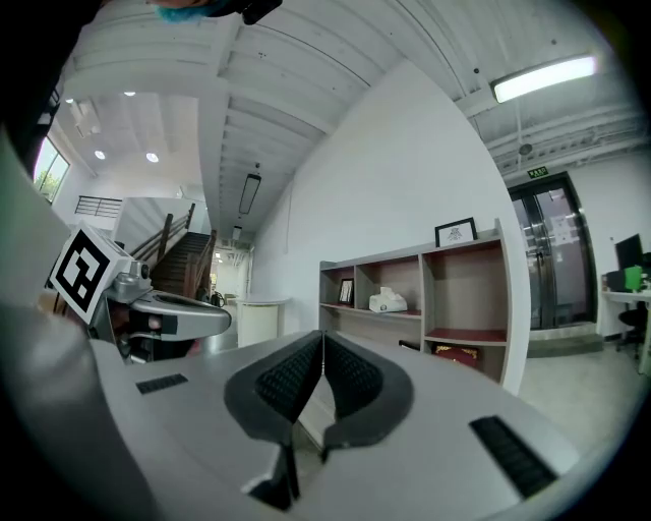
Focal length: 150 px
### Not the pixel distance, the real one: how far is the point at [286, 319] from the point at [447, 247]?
170 centimeters

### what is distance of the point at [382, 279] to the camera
72 centimeters

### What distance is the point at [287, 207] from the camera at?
218 centimeters

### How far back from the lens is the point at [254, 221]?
380 centimeters

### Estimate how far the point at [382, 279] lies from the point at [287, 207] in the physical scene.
190 centimeters

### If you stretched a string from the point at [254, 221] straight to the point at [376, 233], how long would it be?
380 centimeters

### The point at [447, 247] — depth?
39 centimeters

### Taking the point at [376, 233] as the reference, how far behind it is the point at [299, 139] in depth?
84 centimeters

